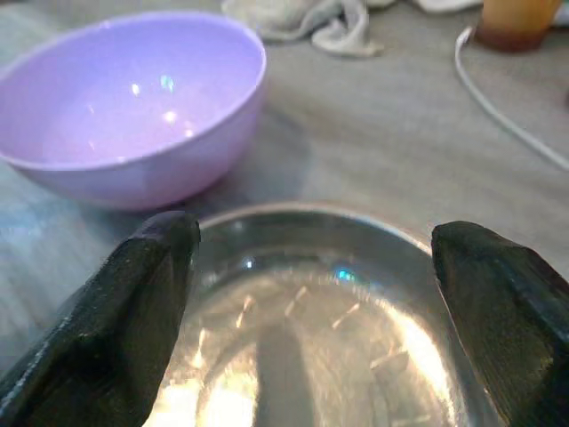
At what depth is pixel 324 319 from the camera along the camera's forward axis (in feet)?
0.48

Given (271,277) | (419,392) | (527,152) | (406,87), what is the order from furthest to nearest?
1. (406,87)
2. (527,152)
3. (271,277)
4. (419,392)

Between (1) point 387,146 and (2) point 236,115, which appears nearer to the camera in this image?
(2) point 236,115

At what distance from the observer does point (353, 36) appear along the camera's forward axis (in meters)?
0.29

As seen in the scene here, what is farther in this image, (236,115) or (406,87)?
(406,87)

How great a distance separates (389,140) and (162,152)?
0.15 metres

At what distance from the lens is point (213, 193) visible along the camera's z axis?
8.12 inches

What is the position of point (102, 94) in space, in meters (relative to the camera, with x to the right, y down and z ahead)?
(-0.117, -0.074, 0.230)

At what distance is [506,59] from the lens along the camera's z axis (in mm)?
277

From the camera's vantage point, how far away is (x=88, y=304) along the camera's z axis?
0.06 meters

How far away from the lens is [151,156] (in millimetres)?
131

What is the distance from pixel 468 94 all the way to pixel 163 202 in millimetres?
219

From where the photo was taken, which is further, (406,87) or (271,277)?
(406,87)

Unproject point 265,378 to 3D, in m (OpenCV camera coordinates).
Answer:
(-0.007, 0.064, 0.136)

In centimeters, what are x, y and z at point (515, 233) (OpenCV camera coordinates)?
(11.3, 1.2, 17.4)

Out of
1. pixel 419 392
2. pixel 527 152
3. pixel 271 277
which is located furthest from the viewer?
pixel 527 152

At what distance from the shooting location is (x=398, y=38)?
31.1 centimetres

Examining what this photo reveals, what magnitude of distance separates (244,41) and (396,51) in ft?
0.52

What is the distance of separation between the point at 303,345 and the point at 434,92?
0.20 m

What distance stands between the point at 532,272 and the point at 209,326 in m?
0.12

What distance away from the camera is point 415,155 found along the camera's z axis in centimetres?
21.6

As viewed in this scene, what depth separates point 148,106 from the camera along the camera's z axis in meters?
0.24

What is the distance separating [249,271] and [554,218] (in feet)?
0.50
